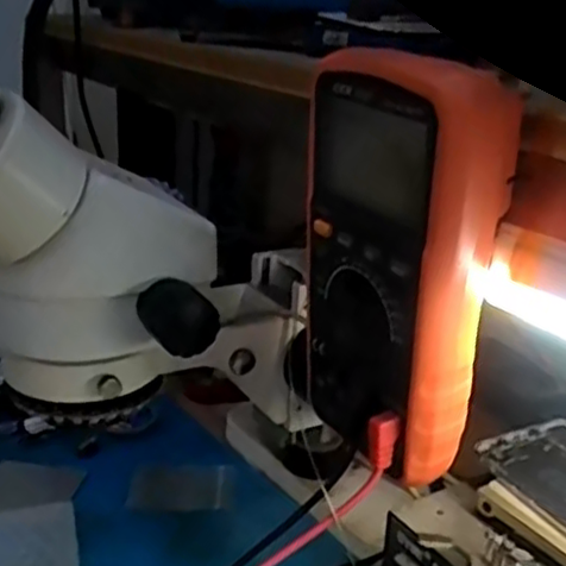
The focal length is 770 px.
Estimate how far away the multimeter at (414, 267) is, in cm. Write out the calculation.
Opposite edges: (461, 63), (395, 477)
Physical size ≈ 17.9 cm
Size in pixels = √((461 - 395)² + (477 - 63)²) = 419 px
Distance = focal length · physical size / size in pixels = 770 · 17.9 / 419 = 32.9 cm
